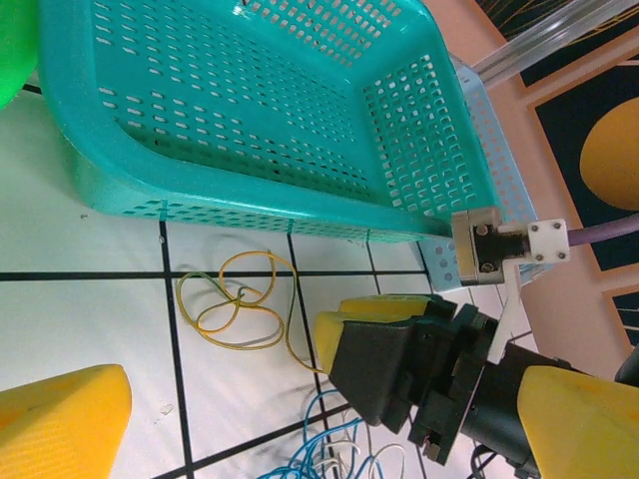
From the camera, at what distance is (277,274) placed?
0.281m

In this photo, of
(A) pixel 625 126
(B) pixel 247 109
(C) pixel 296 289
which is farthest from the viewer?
(A) pixel 625 126

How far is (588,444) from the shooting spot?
72 mm

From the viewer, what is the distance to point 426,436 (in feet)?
0.649

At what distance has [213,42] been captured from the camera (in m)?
0.308

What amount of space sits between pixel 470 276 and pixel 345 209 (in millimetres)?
77

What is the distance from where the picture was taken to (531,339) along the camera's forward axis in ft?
2.011

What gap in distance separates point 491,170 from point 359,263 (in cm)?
32.4

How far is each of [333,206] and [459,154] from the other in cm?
24.7

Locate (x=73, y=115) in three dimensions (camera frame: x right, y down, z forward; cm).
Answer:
(-6.4, -3.3, 10.3)

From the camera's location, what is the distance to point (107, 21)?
245mm

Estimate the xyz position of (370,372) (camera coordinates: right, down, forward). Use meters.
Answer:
(0.028, 0.069, 0.208)

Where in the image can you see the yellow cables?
[235, 299]

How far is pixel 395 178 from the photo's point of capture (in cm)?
40.5

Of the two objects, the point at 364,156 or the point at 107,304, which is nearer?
the point at 107,304

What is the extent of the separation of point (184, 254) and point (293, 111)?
0.597ft

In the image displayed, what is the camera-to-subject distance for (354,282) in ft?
1.120

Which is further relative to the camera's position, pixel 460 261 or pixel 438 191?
pixel 438 191
